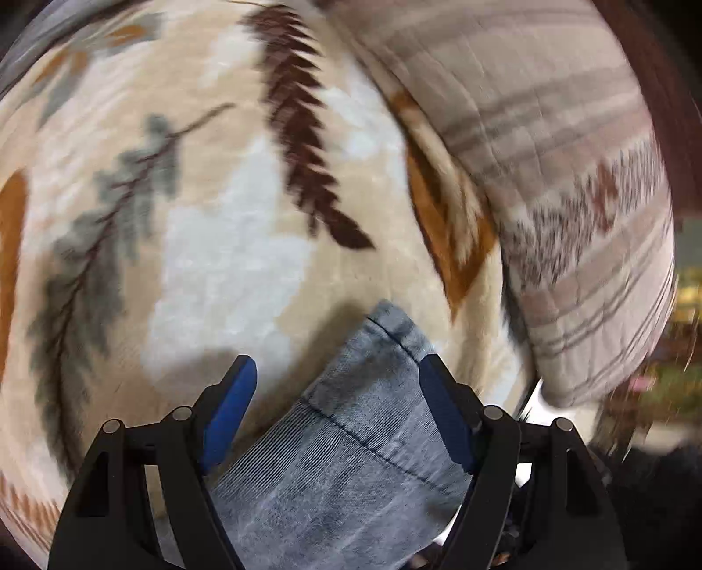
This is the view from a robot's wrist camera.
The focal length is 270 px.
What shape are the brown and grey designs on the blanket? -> They are shaped like leafy sprigs.
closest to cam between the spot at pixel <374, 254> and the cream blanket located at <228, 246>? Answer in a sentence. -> The nearer one is the cream blanket located at <228, 246>.
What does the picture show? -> A black gripper with blue pads is positioned around a piece of grey-blue denim on a cream leaf-patterned blanket, with a striped pillow nearby.
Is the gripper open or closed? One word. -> Open
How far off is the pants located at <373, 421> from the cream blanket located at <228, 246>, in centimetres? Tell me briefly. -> 11.7 cm or so.
